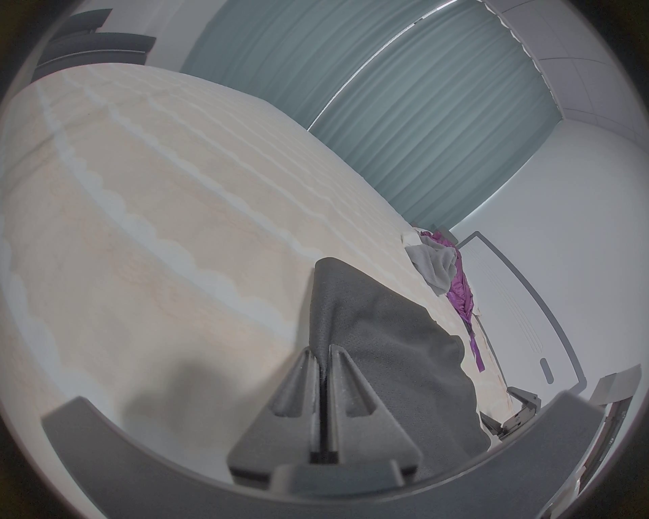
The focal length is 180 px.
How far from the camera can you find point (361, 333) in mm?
117

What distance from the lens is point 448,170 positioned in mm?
1291

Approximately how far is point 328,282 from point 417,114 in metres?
1.727

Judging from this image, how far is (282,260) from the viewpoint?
0.427 feet

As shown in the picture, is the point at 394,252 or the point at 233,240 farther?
the point at 394,252

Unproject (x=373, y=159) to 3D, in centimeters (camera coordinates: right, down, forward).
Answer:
(42.5, -87.2, 137.5)

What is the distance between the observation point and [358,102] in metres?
1.106

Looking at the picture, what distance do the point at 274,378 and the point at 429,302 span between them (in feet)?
1.223

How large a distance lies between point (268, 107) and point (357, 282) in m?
1.042

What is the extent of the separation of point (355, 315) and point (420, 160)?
1711 millimetres

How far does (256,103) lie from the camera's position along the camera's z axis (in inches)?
23.26

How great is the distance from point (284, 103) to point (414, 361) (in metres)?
1.796

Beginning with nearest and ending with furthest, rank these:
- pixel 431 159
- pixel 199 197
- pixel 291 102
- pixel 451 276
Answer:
pixel 199 197
pixel 451 276
pixel 291 102
pixel 431 159

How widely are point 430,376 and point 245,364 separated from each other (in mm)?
166

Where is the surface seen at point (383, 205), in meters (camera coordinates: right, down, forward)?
(0.310, -0.283, 0.867)

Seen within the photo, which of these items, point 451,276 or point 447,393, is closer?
point 447,393

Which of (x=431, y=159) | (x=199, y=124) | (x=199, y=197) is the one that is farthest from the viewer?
(x=431, y=159)

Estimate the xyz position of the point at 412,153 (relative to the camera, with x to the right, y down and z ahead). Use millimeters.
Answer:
(767, -928, 1281)

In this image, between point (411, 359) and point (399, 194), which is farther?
point (399, 194)

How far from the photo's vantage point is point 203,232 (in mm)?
96

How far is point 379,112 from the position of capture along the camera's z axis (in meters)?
1.126

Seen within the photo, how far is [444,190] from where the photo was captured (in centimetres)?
141.8

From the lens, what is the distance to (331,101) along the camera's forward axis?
1121mm
